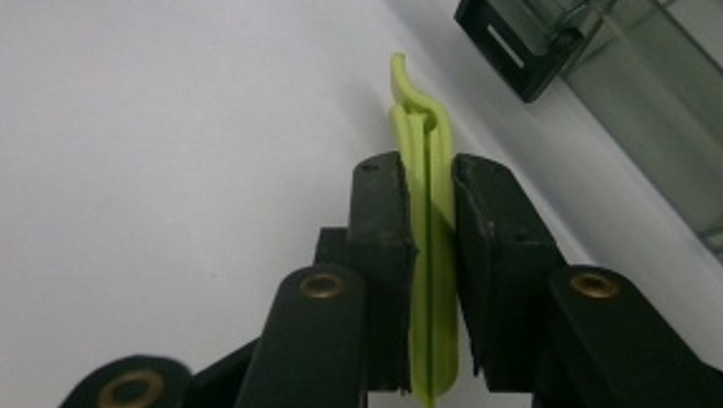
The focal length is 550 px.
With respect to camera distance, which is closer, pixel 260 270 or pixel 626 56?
pixel 626 56

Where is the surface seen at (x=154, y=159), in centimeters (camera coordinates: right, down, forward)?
(-4.7, -1.0, 12.7)

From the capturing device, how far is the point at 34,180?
128mm

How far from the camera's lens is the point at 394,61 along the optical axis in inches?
4.13

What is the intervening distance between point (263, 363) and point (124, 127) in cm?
9.3

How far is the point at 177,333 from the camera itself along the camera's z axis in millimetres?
118

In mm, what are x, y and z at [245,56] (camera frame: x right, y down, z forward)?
(-28, -36, 131)

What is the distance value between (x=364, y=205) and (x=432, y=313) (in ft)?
0.068

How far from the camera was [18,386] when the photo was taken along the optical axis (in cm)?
11.8

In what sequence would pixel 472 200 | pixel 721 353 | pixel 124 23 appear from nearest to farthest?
pixel 472 200 < pixel 721 353 < pixel 124 23

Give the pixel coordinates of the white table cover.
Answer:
(102,119)

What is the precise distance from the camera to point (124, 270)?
0.401ft

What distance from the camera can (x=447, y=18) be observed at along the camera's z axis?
130mm

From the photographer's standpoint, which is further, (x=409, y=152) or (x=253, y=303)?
(x=253, y=303)

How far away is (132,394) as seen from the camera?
5.9 cm

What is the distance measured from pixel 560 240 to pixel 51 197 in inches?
4.49

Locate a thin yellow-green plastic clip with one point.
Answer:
(426, 245)

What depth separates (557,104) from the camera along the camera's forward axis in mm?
123

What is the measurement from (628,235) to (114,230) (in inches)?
4.43
